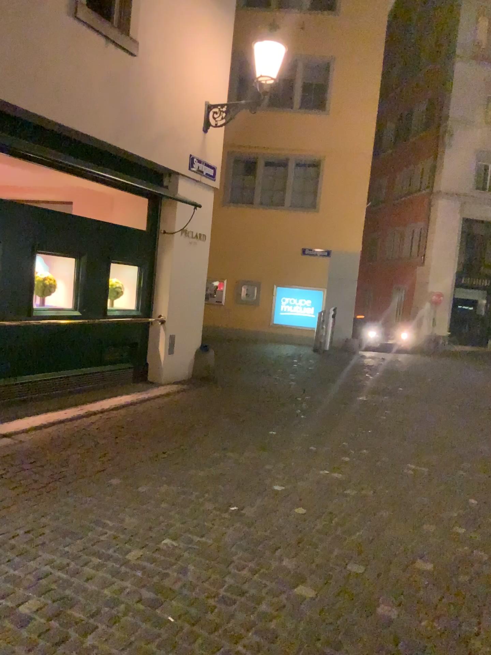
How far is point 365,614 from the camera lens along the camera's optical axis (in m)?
2.63

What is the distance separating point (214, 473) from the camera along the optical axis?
439 cm

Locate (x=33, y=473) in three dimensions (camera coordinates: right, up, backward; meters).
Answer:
(-1.61, -1.16, -4.13)

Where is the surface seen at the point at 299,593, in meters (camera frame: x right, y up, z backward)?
(0.27, -1.37, -2.74)

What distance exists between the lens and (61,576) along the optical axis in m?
2.75

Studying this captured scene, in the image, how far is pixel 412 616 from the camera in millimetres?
2652

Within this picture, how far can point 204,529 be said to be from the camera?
3350mm

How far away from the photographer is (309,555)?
3135 millimetres

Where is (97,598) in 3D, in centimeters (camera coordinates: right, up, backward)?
(-69, -131, -256)

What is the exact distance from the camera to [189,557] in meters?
2.99

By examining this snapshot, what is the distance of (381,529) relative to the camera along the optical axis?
11.7 feet

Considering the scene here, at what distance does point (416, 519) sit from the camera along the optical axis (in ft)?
12.4

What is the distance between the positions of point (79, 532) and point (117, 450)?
1617mm

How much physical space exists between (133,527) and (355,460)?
2258mm
